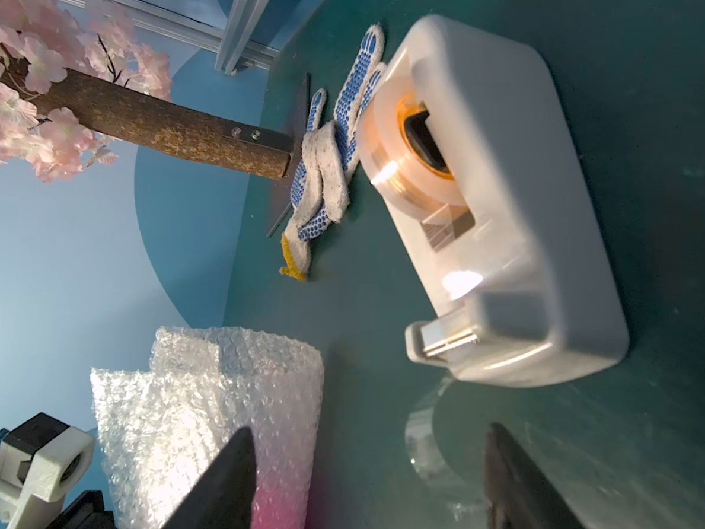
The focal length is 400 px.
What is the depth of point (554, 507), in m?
0.070
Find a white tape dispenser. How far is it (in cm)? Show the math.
Position in the image: (468, 156)
Edges: (394, 223), (582, 178)
Size in the image = √((582 - 394)² + (223 - 178)²) = 193 px
True size ≈ 6.3 cm
Depth = focal length · true size / size in the image = 400 · 6.3 / 193 = 13.1 cm
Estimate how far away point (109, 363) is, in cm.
76.0
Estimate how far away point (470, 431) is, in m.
0.157
